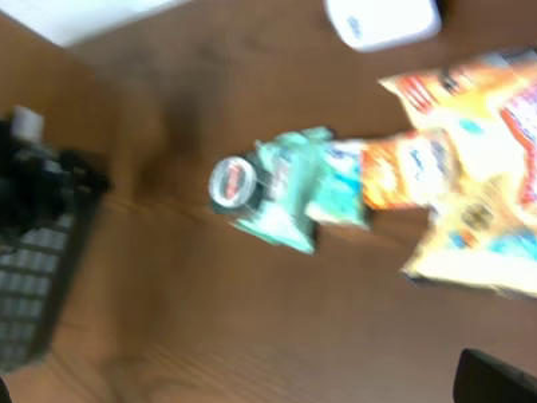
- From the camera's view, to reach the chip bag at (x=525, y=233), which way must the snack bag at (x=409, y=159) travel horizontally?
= right
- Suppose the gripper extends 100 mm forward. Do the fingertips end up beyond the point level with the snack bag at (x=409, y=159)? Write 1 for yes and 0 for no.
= 0
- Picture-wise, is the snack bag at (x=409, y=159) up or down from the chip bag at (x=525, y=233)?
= up
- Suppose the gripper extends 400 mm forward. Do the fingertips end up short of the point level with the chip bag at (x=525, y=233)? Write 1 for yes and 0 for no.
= 0
